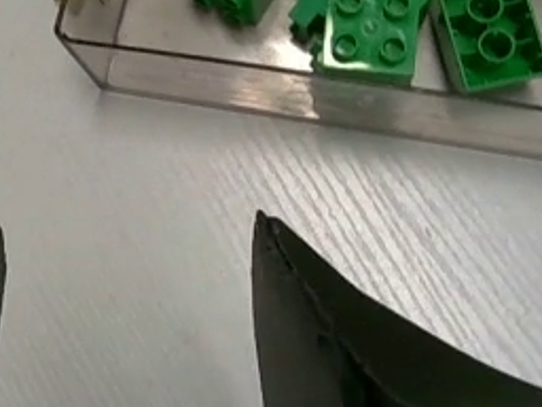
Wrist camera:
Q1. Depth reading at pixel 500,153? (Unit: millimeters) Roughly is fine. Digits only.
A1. 332

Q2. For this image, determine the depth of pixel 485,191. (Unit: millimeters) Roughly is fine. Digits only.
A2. 330

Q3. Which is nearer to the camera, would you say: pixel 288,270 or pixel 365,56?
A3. pixel 288,270

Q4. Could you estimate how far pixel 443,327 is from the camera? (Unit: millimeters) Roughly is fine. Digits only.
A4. 321

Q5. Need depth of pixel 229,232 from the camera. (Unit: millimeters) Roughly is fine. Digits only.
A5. 331

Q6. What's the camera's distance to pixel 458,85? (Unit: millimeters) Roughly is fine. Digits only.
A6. 324

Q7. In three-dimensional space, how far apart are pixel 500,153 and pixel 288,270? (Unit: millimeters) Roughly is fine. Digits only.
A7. 232

